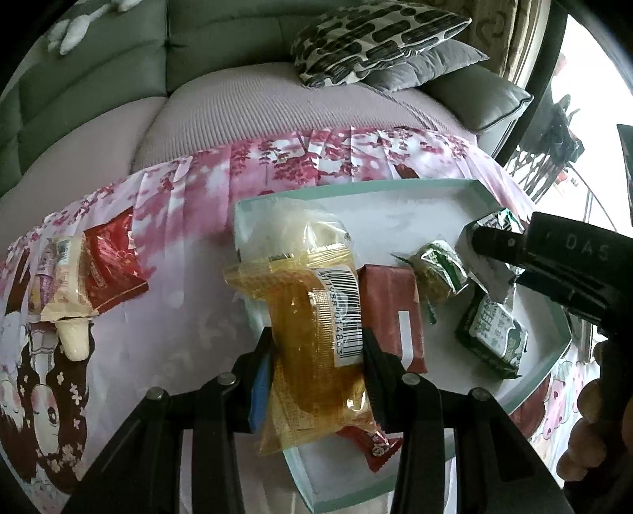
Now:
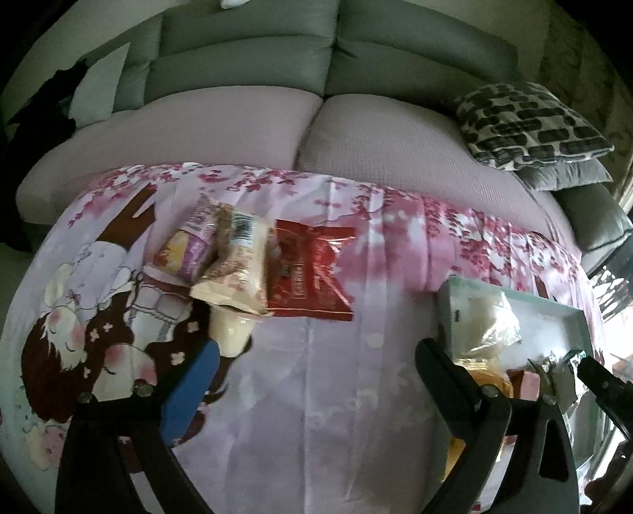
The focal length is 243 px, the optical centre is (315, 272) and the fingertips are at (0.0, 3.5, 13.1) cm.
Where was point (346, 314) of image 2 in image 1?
[143, 286]
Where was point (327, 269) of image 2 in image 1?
[125, 253]
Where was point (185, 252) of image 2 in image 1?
[39, 291]
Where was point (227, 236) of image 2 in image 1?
[56, 263]
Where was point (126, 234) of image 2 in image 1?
[18, 299]
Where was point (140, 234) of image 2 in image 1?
[24, 293]
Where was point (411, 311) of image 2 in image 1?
[217, 255]
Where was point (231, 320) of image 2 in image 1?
[66, 329]
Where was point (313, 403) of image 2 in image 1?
[139, 379]
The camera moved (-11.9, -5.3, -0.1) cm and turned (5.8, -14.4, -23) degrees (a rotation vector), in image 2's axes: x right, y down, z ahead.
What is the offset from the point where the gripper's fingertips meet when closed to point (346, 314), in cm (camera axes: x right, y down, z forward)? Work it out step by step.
Match in image 1: (143, 286)
Lens distortion: too large to triangulate
Depth ≈ 19.4 cm
Right of the camera = (x − centre x) × depth ÷ focal length = (346 − 315) × 19.4 ÷ 243 = 2.5 cm
Down from the camera = (y − centre y) × depth ÷ focal length = (314 − 272) × 19.4 ÷ 243 = 3.4 cm
Offset = (right, down, depth) − fingertips = (2.5, 3.4, 19.4) − (0.0, 3.5, 13.1) = (2.5, -0.1, 6.3) cm
If I closed now, would that point be between the fingertips? no
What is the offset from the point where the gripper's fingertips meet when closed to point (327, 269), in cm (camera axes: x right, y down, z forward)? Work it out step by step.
Match in image 1: (125, 253)
Lens distortion: too large to triangulate
Depth ≈ 19.5 cm
Right of the camera = (x − centre x) × depth ÷ focal length = (327 − 315) × 19.5 ÷ 243 = 1.0 cm
Down from the camera = (y − centre y) × depth ÷ focal length = (269 − 272) × 19.5 ÷ 243 = -0.2 cm
Offset = (right, down, depth) − fingertips = (1.0, -0.2, 19.5) − (0.0, 3.5, 13.1) = (1.0, -3.7, 6.4) cm
If I closed now, would that point be between the fingertips? no
